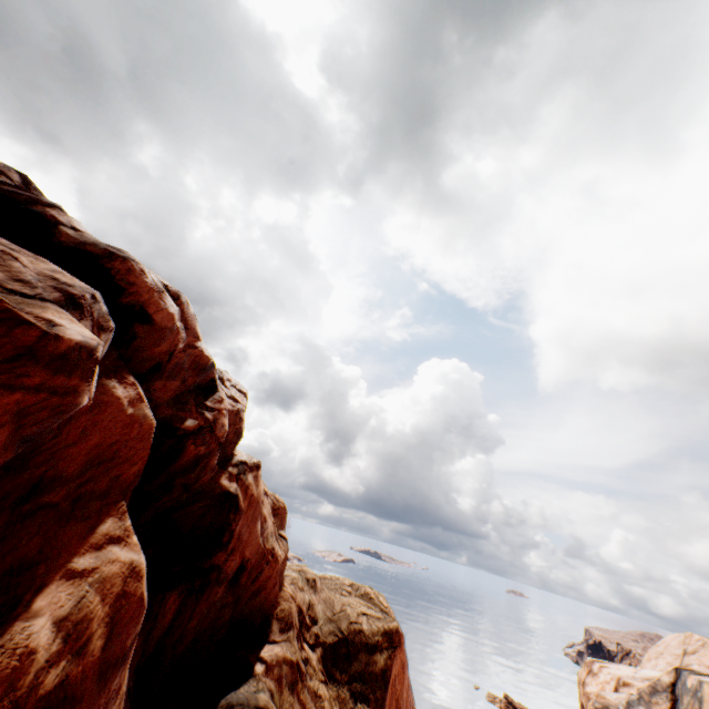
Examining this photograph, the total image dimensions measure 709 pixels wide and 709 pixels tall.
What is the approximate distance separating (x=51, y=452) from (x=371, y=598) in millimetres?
21847

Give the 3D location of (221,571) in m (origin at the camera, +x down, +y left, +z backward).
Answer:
(7.18, 4.42, -11.75)

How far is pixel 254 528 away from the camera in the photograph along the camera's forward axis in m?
13.6

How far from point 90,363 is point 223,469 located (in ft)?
28.1

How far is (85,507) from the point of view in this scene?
648 cm

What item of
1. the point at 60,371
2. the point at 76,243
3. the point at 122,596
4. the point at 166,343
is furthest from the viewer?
the point at 166,343

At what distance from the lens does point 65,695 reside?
4820 millimetres

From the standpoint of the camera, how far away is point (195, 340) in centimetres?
1050

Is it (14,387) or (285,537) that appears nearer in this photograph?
(14,387)

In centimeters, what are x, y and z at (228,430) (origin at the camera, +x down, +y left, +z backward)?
(286, 474, -1338)

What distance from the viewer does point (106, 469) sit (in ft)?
22.7

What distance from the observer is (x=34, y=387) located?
402cm

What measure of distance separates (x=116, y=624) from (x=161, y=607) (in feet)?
13.0

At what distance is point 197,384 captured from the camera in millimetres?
11961

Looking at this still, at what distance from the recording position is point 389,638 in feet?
56.3

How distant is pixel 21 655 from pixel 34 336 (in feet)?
13.2

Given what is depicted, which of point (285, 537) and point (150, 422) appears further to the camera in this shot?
point (285, 537)

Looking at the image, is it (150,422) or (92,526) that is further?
(150,422)

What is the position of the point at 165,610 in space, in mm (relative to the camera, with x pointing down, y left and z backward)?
(6794, 5003, -9391)

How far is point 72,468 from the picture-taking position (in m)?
6.08

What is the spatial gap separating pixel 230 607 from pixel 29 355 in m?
12.8

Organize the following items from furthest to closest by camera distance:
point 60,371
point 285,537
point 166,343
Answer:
point 285,537 → point 166,343 → point 60,371

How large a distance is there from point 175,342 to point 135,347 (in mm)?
1034
